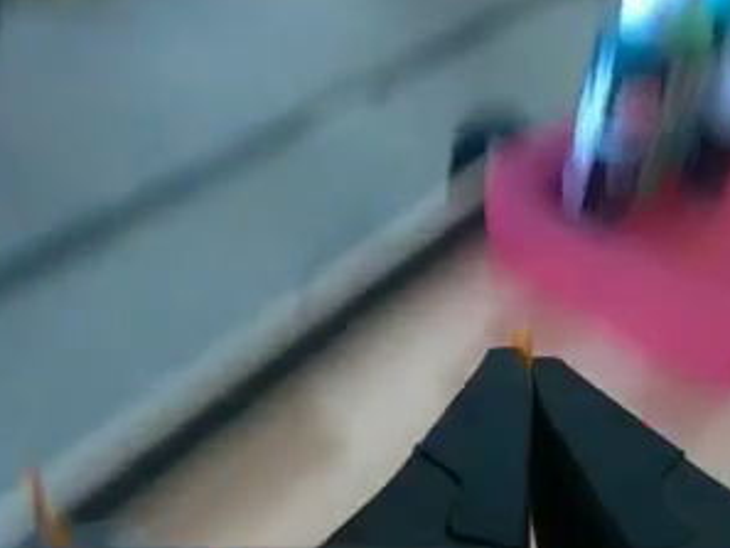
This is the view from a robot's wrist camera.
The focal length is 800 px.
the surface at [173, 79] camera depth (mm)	2283
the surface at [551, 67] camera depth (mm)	2428
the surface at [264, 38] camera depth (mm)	2480
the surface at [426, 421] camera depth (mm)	410
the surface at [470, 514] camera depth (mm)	63
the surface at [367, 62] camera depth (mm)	2390
